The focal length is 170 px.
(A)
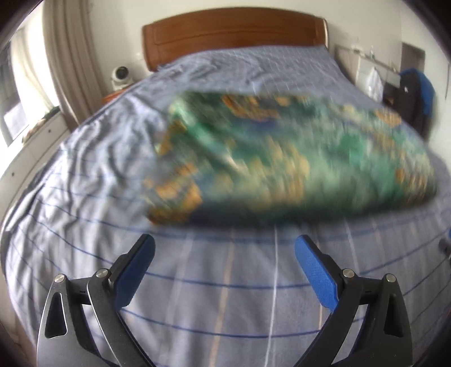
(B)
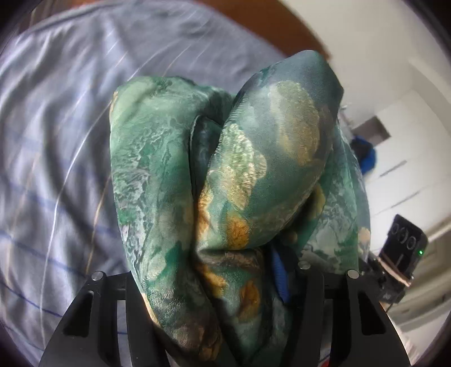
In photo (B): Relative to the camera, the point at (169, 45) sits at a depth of 0.355 m.
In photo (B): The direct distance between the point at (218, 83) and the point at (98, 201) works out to 0.410 m.
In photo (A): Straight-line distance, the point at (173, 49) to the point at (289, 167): 1.799 m.
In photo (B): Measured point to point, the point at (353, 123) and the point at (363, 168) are 1.016 m apart.
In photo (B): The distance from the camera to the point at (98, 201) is 0.131 m.
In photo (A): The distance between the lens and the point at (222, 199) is 0.169 m.
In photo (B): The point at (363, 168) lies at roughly 1.508 m from the camera.
